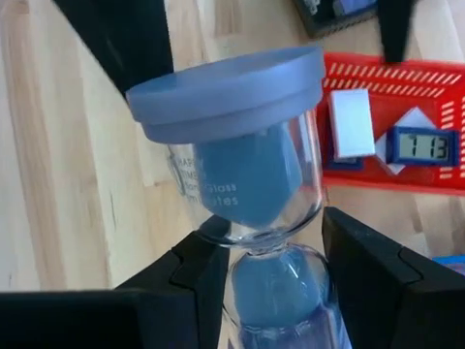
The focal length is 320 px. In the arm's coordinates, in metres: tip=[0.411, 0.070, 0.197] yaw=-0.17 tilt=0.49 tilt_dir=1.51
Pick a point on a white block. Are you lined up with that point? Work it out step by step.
White block: pixel (349, 103)
Spot straight below the gripper: (282, 225)
Error right in the image ~ 0.067 m
Error up in the image ~ 0.105 m
Image right, in the arm's axes = (cos(yaw), sin(yaw)) = (cos(-0.17), sin(-0.17)) = (0.986, -0.169)
Image up, in the arm's axes = (-sin(yaw), cos(yaw)) = (0.169, 0.986)
Move = error right * image right + error up * image up = 0.067 * (0.986, -0.169) + 0.105 * (0.169, 0.986) = (0.084, 0.092) m
New position = tip + move = (0.411, 0.070) + (0.084, 0.092) = (0.495, 0.162) m
Length of the move = sqrt(0.084**2 + 0.092**2) = 0.125 m
Lined up (within 0.02 m)? 0.125 >= 0.02, so no
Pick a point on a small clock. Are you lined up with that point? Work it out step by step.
Small clock: pixel (422, 146)
Spot straight below the gripper: (282, 225)
Error right in the image ~ 0.135 m
Error up in the image ~ 0.066 m
Image right, in the arm's axes = (cos(yaw), sin(yaw)) = (cos(-0.17), sin(-0.17)) = (0.986, -0.169)
Image up, in the arm's axes = (-sin(yaw), cos(yaw)) = (0.169, 0.986)
Move = error right * image right + error up * image up = 0.135 * (0.986, -0.169) + 0.066 * (0.169, 0.986) = (0.144, 0.042) m
New position = tip + move = (0.411, 0.070) + (0.144, 0.042) = (0.555, 0.112) m
Length of the move = sqrt(0.144**2 + 0.042**2) = 0.150 m
Lined up (within 0.02 m)? 0.150 >= 0.02, so no
